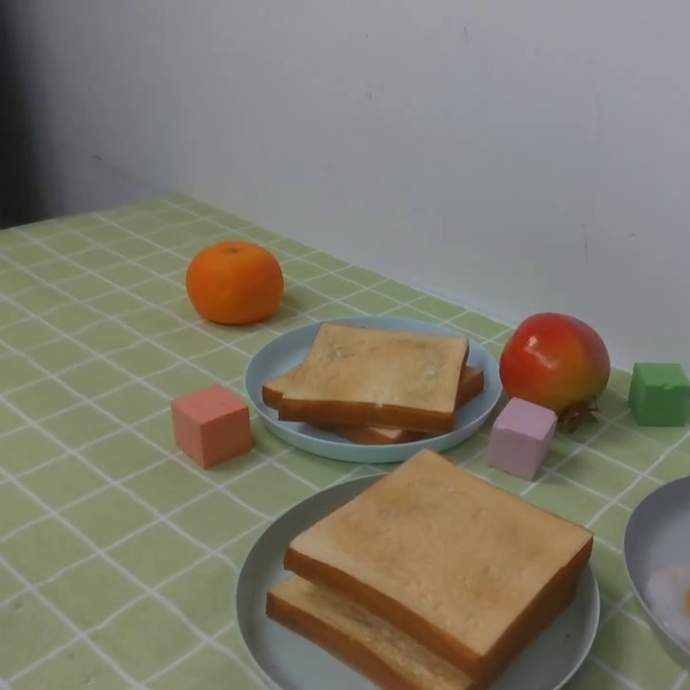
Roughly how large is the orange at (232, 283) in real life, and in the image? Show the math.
Actual span ≈ 7.8 cm
Edges: (185, 283), (284, 283)
Span in the image = 284 - 185 = 99 px
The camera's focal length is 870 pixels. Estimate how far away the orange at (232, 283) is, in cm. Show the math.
Depth = focal length × actual span / span in the image = 870 × 7.8 / 99 = 68.5 cm
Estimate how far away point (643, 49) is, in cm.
60.2
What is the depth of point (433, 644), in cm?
39.5
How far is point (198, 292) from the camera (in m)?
0.706
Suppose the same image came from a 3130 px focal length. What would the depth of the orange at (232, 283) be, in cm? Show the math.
Depth = focal length × actual span / span in the image = 3130 × 7.8 / 99 = 246.6 cm
